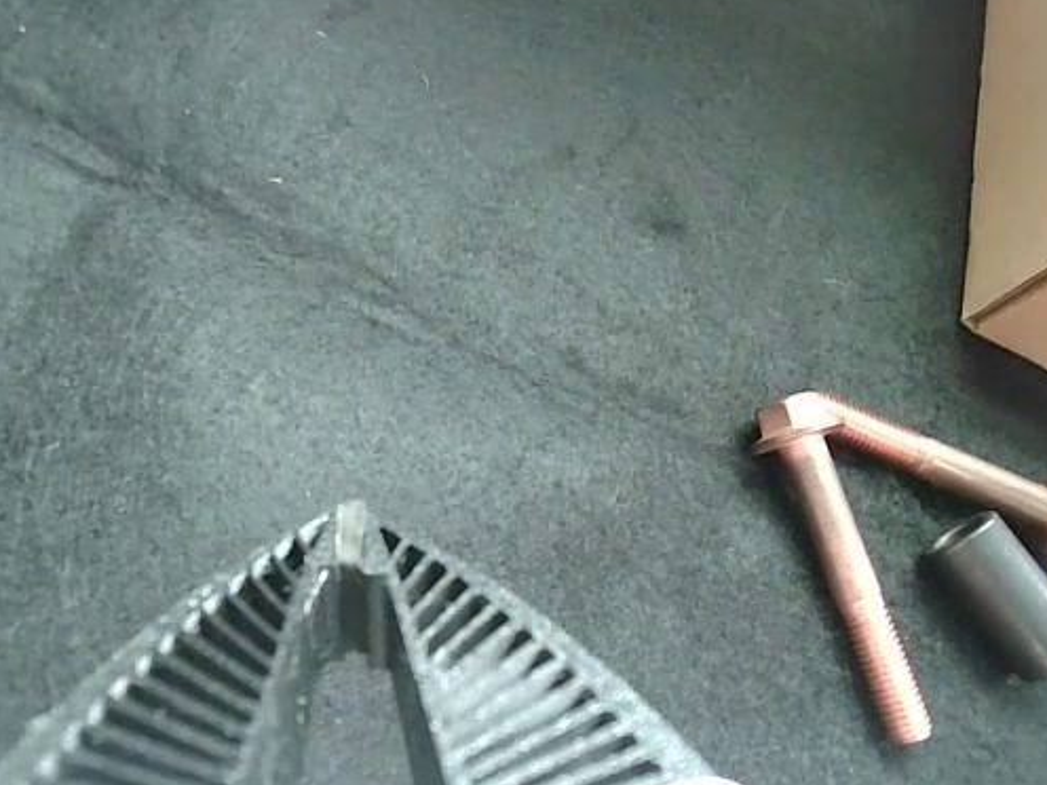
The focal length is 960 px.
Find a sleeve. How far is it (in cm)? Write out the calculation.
Location: (1012, 594)
Edge pixels: (978, 626), (1044, 573)
Size in pixels = sqrt((1044 - 978)^2 + (626 - 573)^2) = 85 px
Actual size: about 1.7 cm
Distance = focal length * actual size / size in pixels = 960 * 1.7 / 85 = 19.2 cm
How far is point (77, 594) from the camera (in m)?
0.157
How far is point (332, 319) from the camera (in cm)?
19.0
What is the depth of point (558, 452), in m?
0.195
